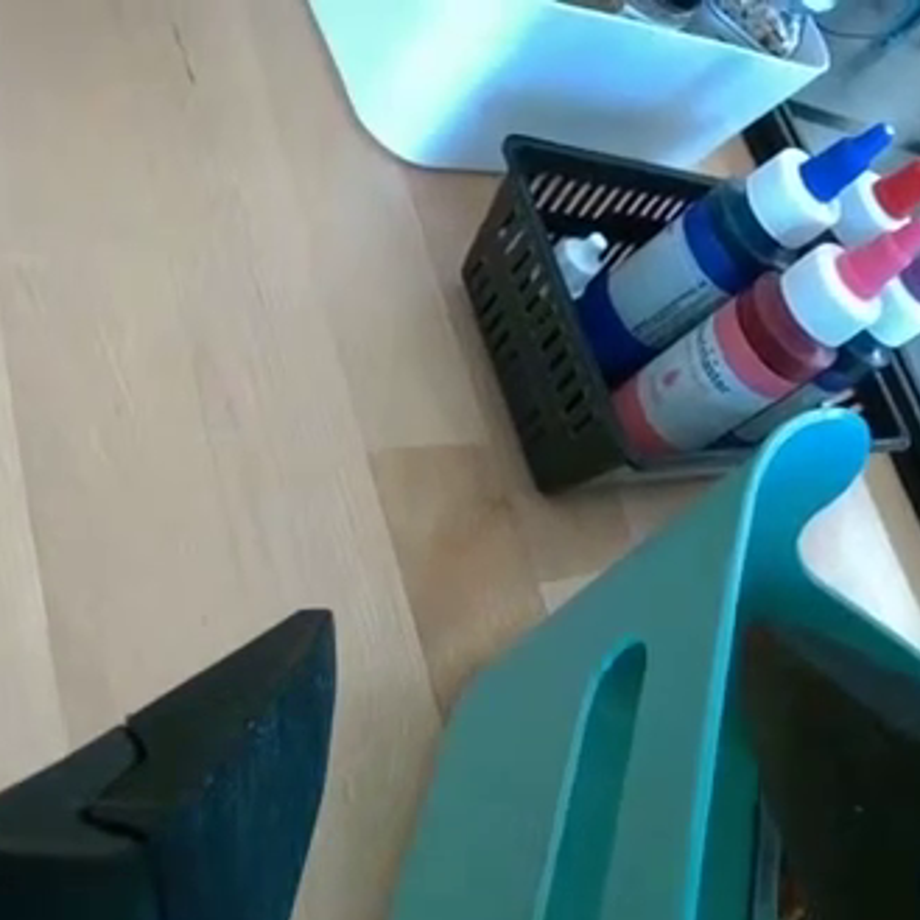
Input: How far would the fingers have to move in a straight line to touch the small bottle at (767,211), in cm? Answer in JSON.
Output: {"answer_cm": 21.0}
